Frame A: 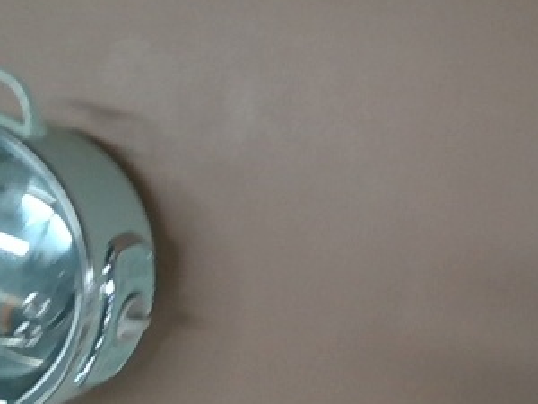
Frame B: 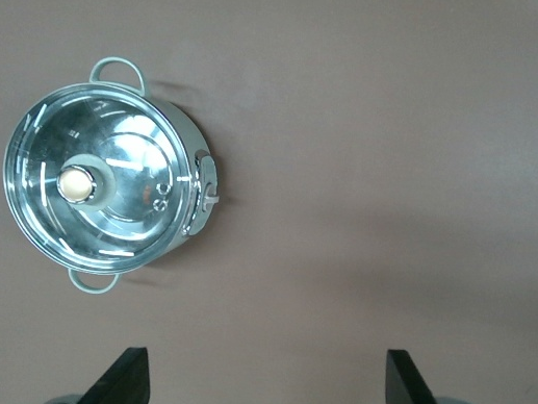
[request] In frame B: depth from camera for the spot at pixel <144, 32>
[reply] I'd estimate 0.632 m.
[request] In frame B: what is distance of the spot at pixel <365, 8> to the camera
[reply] That's 0.602 m.
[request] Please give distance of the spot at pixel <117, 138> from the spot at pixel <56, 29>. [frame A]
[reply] I get 0.112 m.
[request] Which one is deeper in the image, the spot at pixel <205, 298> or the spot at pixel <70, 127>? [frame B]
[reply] The spot at pixel <205, 298> is the more distant one.
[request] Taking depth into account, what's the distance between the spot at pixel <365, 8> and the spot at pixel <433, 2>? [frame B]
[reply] I'd say 0.100 m.
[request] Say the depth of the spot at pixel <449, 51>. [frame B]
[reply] Maybe 0.598 m.
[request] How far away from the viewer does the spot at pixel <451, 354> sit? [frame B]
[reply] 0.647 m from the camera.
